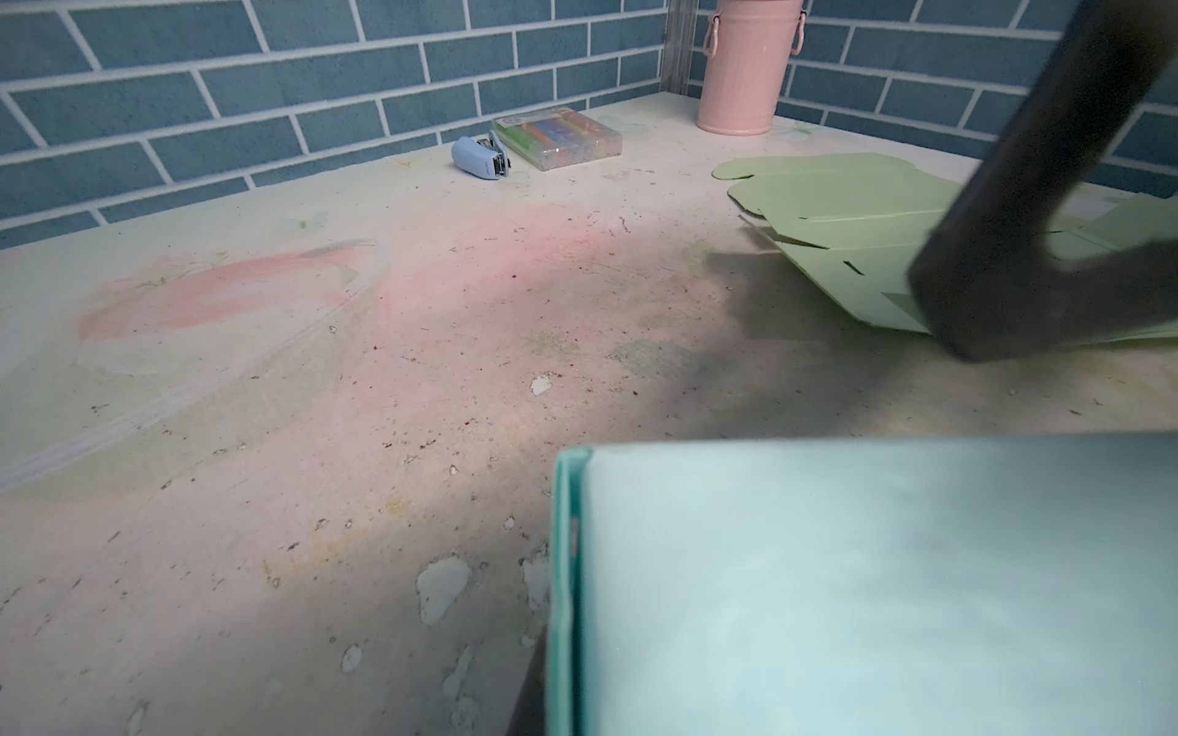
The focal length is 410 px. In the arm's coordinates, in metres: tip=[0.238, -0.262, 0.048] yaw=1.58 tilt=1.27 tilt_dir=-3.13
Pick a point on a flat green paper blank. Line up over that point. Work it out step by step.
Flat green paper blank: pixel (860, 216)
Where the gripper would land: (569, 695)
Offset right in the image ≈ 0.235 m
Offset up in the image ≈ 0.300 m
Image right, in the arm's axes = (cos(yaw), sin(yaw)) = (cos(1.58), sin(1.58)) = (-0.009, 1.000)
Image up, in the arm's axes = (-sin(yaw), cos(yaw)) = (-1.000, -0.009)
Move = offset right · image right + offset up · image up = 0.235 · (-0.009, 1.000) + 0.300 · (-1.000, -0.009) = (-0.302, 0.232) m
Target = tip + move = (0.238, -0.262) + (-0.302, 0.232) = (-0.064, -0.030) m
Distance to move = √((-0.302)² + 0.232²) = 0.381 m
Lined up before moving (within 0.02 m)? 0.381 ≥ 0.02, so no
